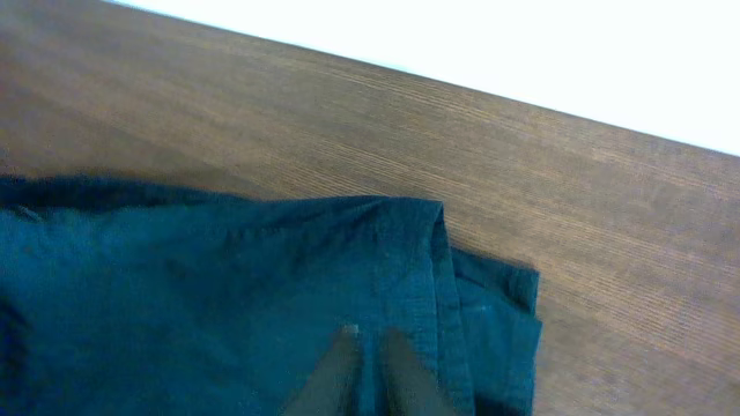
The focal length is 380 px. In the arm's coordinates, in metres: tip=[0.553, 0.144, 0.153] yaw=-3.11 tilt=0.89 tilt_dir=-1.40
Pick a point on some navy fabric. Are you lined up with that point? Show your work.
Navy fabric: pixel (183, 290)
Where the gripper would land if lowered vertically: (408, 370)
Gap right in the picture: about -0.167 m
Gap up in the picture: about 0.054 m
Picture right, in the arm's axes = (cos(yaw), sin(yaw)) = (cos(-3.11), sin(-3.11)) = (-1.000, -0.032)
Picture up, in the arm's axes = (-sin(yaw), cos(yaw)) = (0.032, -1.000)
Move = gap right * picture right + gap up * picture up = -0.167 * (-1.000, -0.032) + 0.054 * (0.032, -1.000) = (0.169, -0.049) m
New position = tip + move = (0.553, 0.144) + (0.169, -0.049) = (0.722, 0.095) m
Length of the move = sqrt(0.169^2 + (-0.049)^2) = 0.176 m
Lined up (within 0.02 m)? 0.176 >= 0.02, so no
